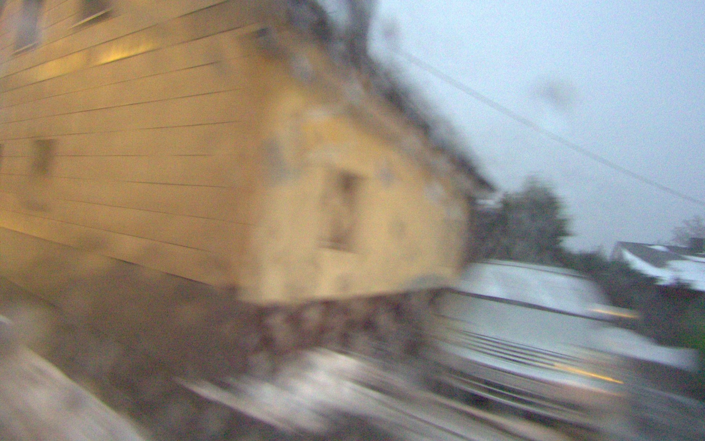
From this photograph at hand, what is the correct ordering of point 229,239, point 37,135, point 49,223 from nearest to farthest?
point 229,239
point 49,223
point 37,135

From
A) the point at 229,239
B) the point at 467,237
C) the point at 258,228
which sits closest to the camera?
the point at 229,239

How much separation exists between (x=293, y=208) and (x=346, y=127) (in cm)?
101

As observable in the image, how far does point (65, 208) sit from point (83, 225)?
22.7 inches

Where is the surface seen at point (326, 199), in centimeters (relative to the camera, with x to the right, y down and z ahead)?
(-27, -30, 360)

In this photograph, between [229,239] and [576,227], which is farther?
[576,227]

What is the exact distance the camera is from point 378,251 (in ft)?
17.5

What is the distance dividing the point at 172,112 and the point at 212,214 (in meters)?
1.16

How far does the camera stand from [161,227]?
337 cm

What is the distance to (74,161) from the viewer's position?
440cm

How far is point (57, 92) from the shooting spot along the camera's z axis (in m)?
4.79

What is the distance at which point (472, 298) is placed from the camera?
4155mm

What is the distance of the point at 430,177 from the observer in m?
7.06

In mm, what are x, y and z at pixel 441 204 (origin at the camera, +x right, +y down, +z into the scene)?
(1843, -516, 7631)

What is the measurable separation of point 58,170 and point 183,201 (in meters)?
2.64

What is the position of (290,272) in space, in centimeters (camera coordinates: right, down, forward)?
(-65, 41, 369)

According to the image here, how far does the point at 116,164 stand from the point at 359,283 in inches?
124

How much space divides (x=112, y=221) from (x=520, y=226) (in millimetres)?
8764

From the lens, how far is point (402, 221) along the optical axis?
19.7 ft

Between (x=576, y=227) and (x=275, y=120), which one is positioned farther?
(x=576, y=227)

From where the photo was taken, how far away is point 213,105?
3.13m

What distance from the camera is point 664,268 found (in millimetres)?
24673

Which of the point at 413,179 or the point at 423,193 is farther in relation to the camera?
the point at 423,193
